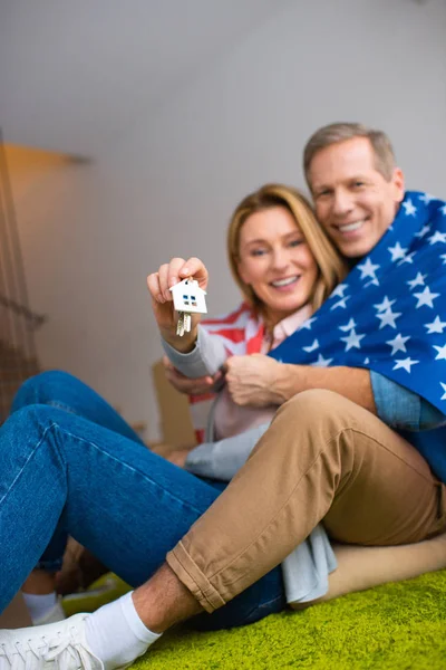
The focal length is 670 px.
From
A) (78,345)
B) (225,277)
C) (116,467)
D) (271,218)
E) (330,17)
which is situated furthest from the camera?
(78,345)

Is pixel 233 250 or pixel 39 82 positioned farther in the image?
pixel 39 82

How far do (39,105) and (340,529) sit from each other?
359 cm

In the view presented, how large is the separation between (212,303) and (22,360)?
2.73 metres

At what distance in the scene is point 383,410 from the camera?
1.13 meters

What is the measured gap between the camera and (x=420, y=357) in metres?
1.13

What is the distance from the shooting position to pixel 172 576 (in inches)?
34.9

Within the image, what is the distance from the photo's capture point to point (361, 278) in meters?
1.41

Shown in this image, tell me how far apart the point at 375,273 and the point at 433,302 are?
0.68ft

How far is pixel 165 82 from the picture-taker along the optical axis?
3963 mm

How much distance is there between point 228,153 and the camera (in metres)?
3.62

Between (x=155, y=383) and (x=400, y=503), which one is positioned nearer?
(x=400, y=503)

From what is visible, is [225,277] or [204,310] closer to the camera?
[204,310]

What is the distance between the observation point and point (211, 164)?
12.3 ft

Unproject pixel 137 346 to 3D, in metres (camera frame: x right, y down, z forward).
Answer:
(-0.57, 0.08, 4.51)

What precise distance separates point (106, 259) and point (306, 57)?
7.31ft

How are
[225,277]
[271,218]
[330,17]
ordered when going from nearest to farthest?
[271,218] < [330,17] < [225,277]

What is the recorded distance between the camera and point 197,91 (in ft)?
12.7

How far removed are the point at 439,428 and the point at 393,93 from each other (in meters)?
1.76

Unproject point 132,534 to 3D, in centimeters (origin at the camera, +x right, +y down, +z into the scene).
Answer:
(-14, 30, 100)

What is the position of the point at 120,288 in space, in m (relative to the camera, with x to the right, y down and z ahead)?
(-0.71, -0.32, 4.67)

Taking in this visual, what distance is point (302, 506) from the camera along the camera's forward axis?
35.9 inches

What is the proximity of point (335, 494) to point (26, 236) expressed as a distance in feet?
16.6
